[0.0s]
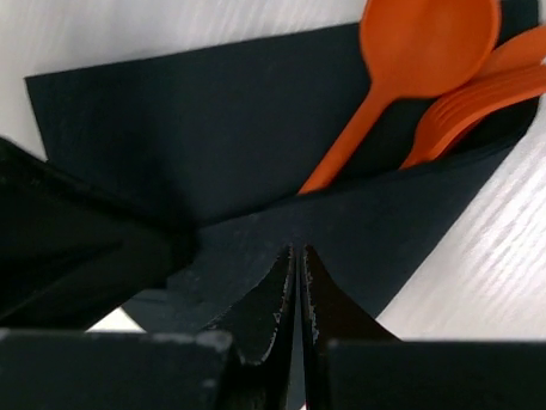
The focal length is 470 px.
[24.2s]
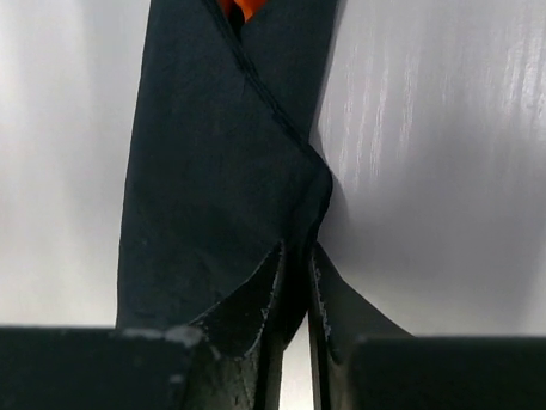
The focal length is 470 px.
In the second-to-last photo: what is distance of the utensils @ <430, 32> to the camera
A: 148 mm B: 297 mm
A: 148 mm
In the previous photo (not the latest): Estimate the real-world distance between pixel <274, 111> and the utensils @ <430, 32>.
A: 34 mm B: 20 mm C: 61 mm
C: 61 mm
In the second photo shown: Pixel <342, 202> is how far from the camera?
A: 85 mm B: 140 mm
B: 140 mm
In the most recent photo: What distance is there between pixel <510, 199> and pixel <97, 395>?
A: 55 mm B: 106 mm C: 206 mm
B: 106 mm
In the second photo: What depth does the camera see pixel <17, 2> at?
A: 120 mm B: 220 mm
B: 220 mm
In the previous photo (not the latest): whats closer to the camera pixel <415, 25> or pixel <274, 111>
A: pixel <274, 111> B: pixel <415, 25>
B: pixel <415, 25>
